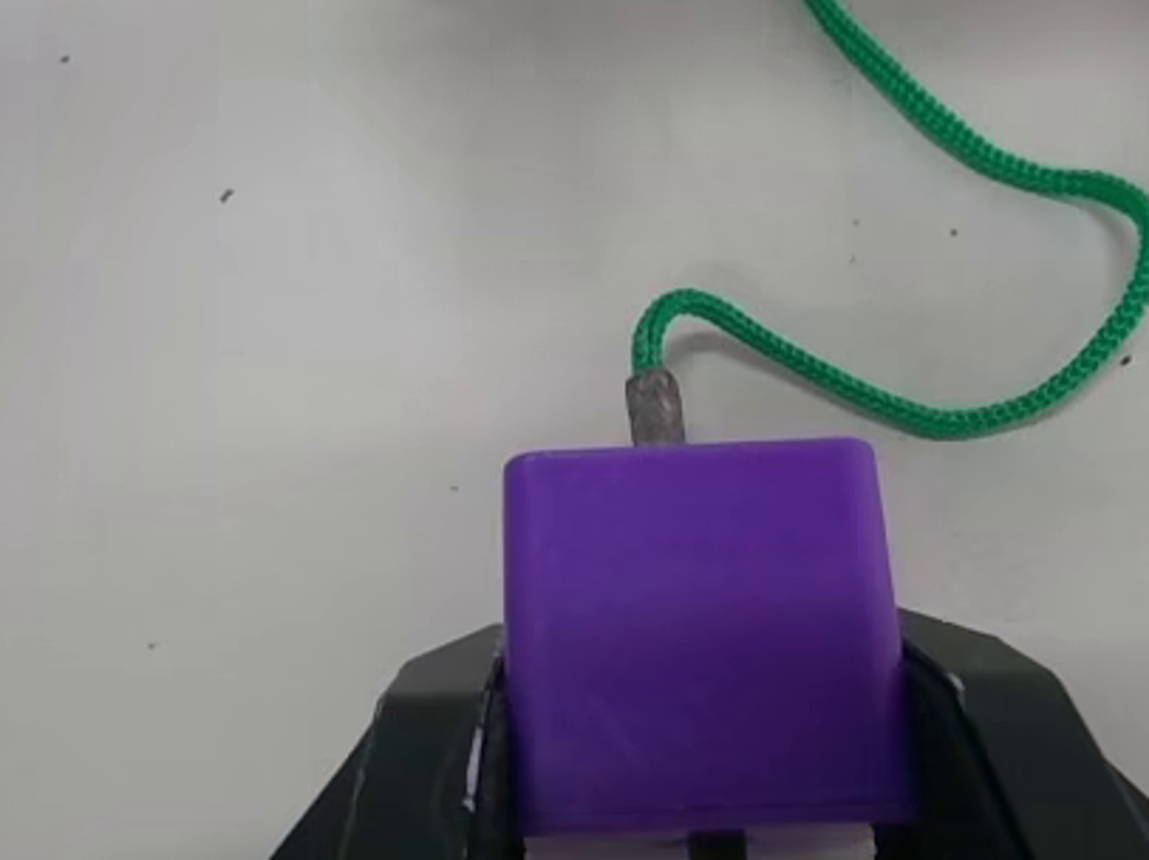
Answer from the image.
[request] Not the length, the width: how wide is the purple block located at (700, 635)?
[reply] Just about 2.9 cm.
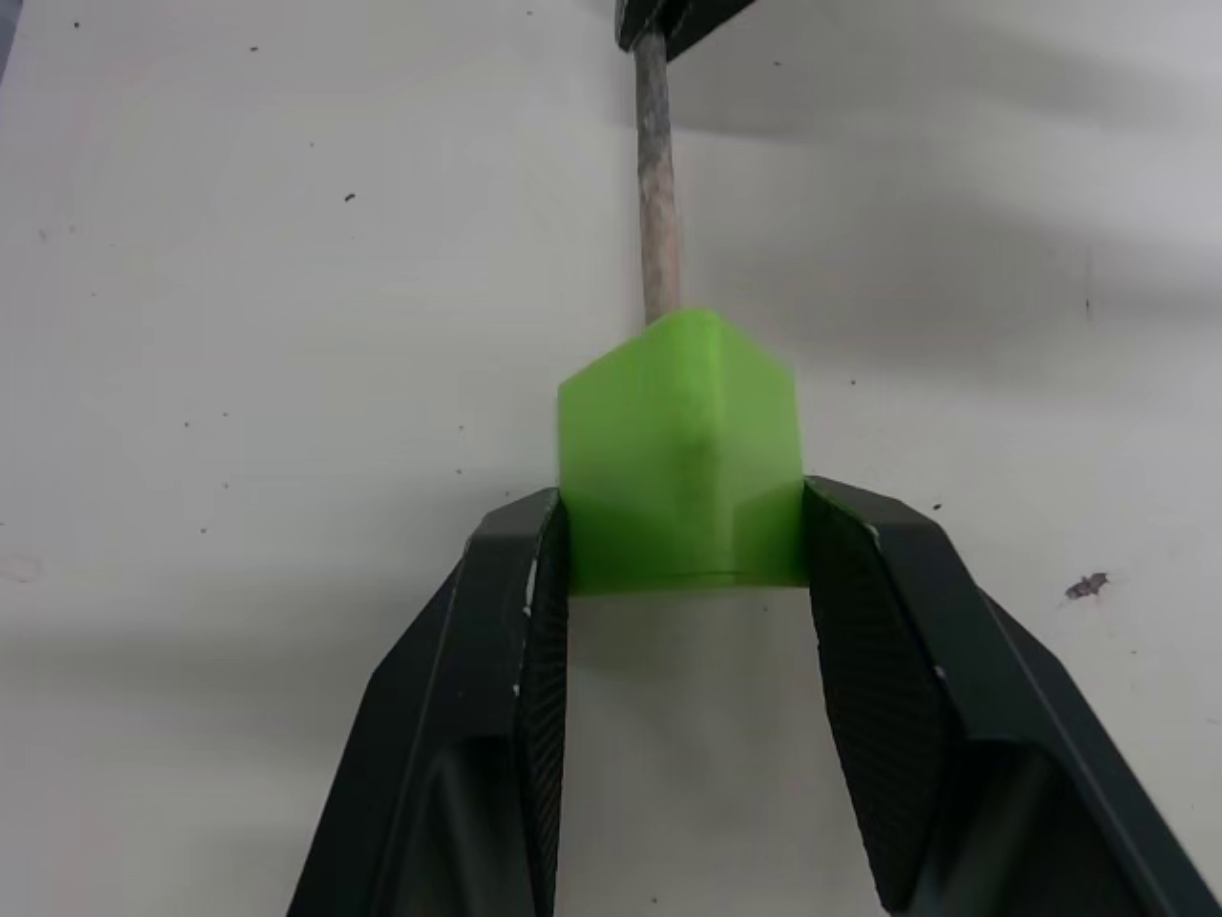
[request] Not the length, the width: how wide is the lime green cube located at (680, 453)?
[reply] Just about 3.1 cm.
